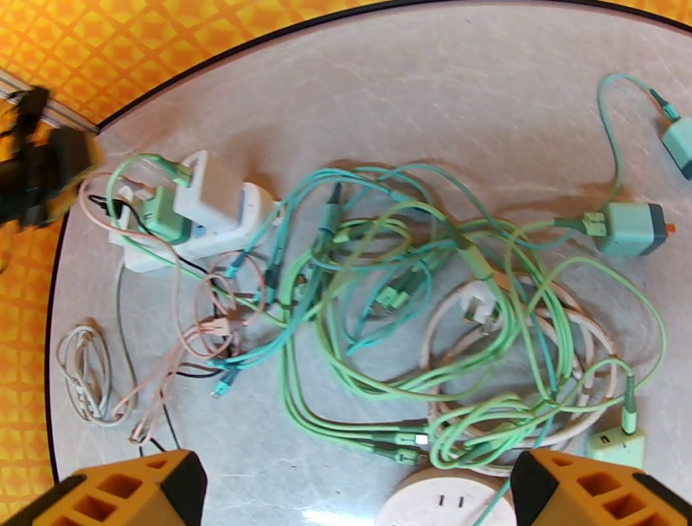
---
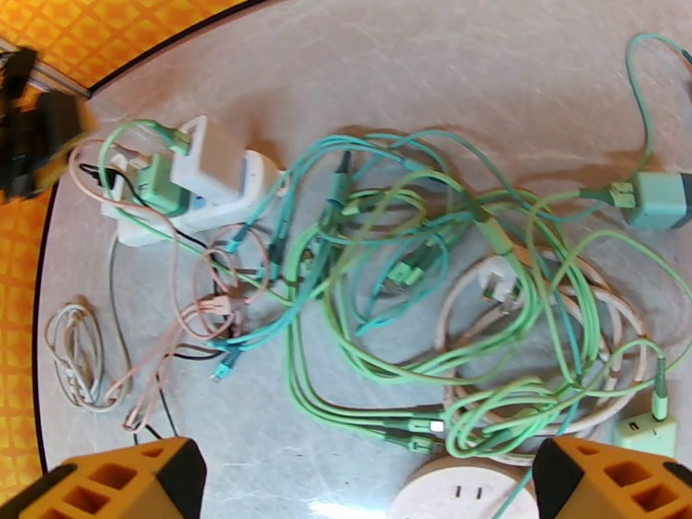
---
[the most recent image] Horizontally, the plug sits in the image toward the right.
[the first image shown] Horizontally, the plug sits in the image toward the right.
